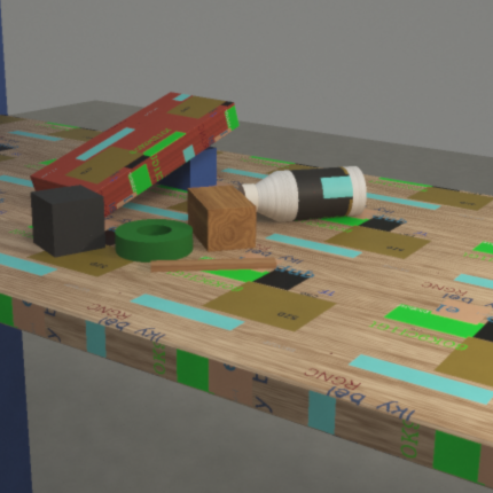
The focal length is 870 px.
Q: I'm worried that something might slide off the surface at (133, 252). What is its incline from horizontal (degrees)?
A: 90 degrees
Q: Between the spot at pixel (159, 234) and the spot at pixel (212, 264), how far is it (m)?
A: 0.09 m
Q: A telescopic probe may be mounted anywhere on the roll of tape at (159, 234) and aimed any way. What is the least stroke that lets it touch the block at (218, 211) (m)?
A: 0.01 m
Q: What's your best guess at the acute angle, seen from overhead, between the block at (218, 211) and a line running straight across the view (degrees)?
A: 73 degrees
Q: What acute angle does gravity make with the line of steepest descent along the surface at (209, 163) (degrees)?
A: 0 degrees
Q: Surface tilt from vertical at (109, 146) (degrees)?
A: 72 degrees
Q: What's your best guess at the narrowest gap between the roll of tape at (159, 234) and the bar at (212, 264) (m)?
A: 0.01 m
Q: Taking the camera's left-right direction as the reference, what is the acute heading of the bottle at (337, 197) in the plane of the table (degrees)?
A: 18 degrees
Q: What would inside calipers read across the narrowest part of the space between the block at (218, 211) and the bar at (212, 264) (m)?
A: 0.03 m
